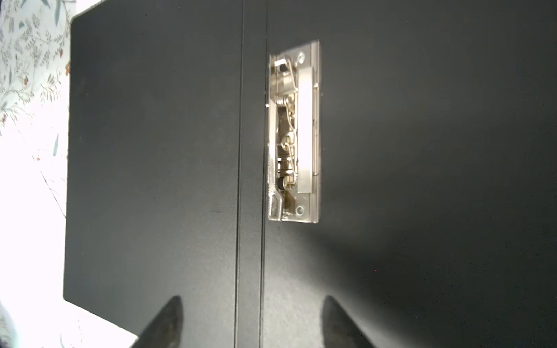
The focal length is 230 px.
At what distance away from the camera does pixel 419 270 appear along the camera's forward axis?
0.386ft

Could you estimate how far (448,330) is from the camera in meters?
0.112

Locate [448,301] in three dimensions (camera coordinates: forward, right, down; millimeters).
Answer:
(113, 77, 55)

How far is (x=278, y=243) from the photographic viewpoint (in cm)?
14.4

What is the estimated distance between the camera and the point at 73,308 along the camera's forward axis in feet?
0.743

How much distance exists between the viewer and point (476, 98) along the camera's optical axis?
0.378ft

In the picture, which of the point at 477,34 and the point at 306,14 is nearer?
the point at 477,34

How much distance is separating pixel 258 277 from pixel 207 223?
52 mm

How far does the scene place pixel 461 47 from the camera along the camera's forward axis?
0.118m

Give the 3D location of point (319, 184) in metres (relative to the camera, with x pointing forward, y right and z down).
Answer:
(0.137, 0.023, 0.006)

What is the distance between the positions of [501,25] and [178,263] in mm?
226

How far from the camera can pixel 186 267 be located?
17.0 centimetres

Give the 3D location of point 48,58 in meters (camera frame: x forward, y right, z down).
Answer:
(0.287, -0.317, -0.150)

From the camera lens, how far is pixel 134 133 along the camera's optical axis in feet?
0.666

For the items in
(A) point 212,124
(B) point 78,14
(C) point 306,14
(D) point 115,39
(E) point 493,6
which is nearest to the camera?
(E) point 493,6

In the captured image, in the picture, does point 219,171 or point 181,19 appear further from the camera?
point 181,19

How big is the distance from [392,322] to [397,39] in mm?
135

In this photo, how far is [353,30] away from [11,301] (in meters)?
0.517

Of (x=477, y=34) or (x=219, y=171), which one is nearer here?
(x=477, y=34)

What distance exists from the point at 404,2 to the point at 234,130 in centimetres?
11.5

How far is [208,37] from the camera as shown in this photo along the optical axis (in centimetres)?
17.7

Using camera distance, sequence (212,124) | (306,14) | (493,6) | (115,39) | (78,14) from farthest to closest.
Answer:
(78,14) > (115,39) > (212,124) > (306,14) > (493,6)

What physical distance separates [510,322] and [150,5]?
315 mm
